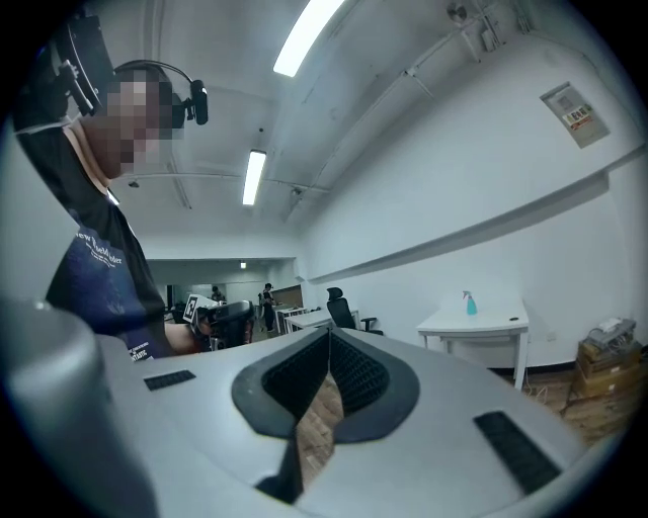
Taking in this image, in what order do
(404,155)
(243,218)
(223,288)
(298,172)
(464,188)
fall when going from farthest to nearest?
(223,288) → (243,218) → (298,172) → (404,155) → (464,188)

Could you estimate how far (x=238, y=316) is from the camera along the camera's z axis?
25.6 centimetres

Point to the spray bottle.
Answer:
(470, 303)

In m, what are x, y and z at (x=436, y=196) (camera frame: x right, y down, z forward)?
(1.048, -0.563, 1.259)

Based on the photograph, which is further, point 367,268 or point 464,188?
point 367,268

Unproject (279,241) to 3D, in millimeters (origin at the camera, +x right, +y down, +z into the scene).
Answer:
(-1238, -340, 3777)

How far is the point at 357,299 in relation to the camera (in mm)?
2467

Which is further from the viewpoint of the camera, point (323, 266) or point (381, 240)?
point (323, 266)

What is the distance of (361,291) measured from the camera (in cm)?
239.2

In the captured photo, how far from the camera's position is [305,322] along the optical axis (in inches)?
81.24

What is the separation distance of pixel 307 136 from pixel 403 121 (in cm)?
131.6

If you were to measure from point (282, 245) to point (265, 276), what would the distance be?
2318mm

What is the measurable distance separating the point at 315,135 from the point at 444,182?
181.0 centimetres

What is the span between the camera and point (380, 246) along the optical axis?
1.882 m

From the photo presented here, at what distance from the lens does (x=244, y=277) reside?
16.764ft

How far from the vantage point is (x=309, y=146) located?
6.748 feet

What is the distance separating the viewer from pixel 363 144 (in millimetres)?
1926

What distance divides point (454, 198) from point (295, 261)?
352.2cm
